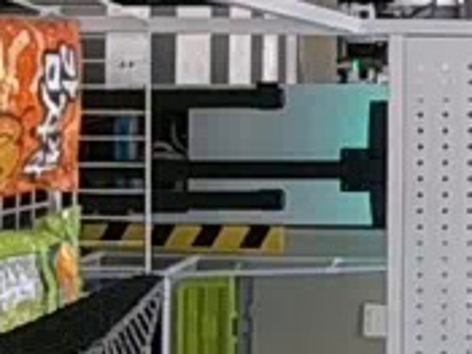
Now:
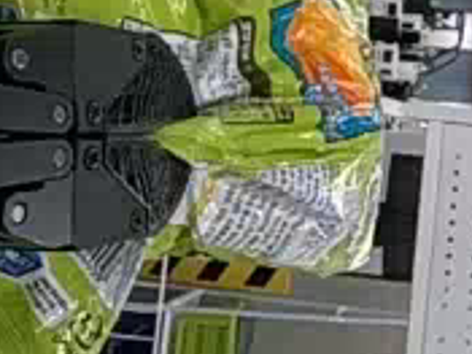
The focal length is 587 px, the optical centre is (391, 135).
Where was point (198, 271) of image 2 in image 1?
[192, 238]
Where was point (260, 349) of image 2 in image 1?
[261, 307]
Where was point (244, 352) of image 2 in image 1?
[245, 310]
